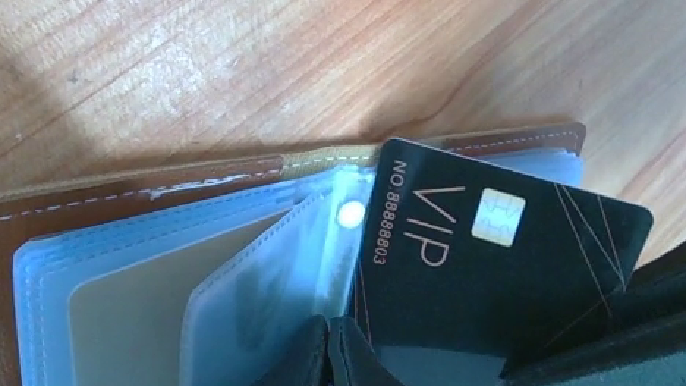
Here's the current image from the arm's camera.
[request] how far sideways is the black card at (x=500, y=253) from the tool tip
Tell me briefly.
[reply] About 36 mm to the right.
